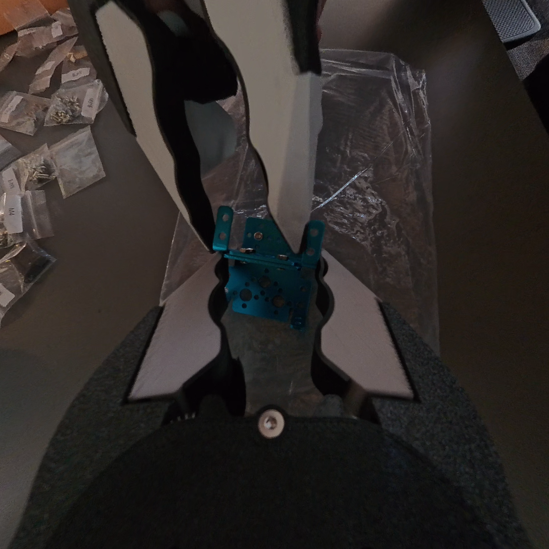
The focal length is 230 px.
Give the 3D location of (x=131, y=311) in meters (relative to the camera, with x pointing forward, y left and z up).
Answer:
(0.158, 0.098, -0.025)

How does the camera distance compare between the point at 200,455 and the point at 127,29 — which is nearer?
the point at 200,455

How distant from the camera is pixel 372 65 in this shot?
186 millimetres

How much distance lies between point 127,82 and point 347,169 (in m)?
0.134

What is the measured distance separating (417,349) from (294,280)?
0.079 m

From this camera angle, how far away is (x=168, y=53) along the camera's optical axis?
0.089 meters

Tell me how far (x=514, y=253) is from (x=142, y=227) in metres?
0.250

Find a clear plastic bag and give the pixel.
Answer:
(371, 178)

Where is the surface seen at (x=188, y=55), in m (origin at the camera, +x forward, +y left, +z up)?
(0.097, 0.036, 0.093)

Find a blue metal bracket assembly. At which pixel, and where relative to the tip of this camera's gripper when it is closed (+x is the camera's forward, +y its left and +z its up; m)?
[267, 291], offset (-0.008, 0.004, -0.025)

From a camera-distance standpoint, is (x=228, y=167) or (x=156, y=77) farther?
(x=228, y=167)

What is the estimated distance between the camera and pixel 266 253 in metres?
0.149

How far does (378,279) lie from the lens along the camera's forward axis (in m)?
0.146

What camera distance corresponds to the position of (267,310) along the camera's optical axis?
0.146 m

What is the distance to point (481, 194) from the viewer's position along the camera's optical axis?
152 mm

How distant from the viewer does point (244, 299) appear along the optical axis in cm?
15.0

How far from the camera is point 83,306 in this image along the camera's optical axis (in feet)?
0.534

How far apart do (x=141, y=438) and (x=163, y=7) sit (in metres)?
0.151

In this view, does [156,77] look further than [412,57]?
No
